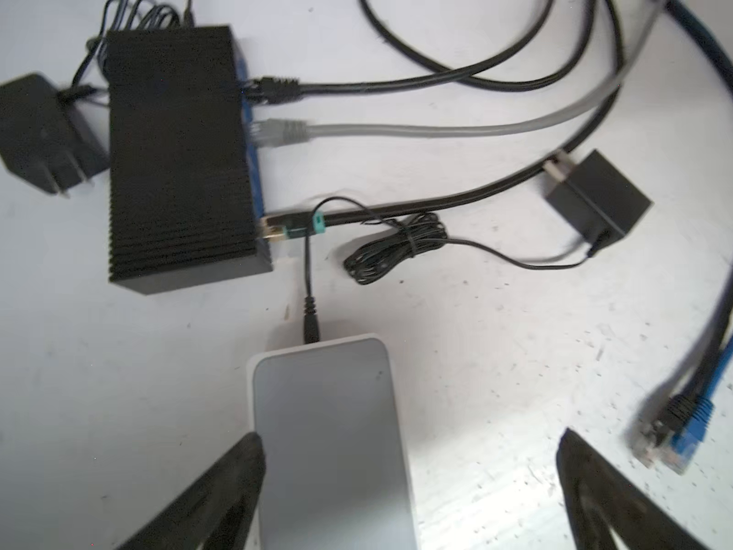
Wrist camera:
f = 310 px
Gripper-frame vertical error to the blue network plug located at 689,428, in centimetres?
In the gripper frame, the vertical correction needed to align with the blue network plug located at 689,428 is 7 cm down.
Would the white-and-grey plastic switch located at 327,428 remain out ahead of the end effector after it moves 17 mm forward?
Yes
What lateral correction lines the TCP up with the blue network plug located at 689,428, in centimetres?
Close to 16 cm to the right.
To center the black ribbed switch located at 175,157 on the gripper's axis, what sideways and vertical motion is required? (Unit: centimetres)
To center the black ribbed switch located at 175,157 on the tool axis, the gripper moves 12 cm to the left and 6 cm up.
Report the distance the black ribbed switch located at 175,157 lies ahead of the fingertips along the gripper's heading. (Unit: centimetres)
Close to 11 cm.
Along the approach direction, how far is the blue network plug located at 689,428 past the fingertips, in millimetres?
54 mm from the fingertips.
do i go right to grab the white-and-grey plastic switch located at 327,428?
No
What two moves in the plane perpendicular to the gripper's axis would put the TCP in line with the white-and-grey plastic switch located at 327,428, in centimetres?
Move the gripper 4 cm to the left and 4 cm down.
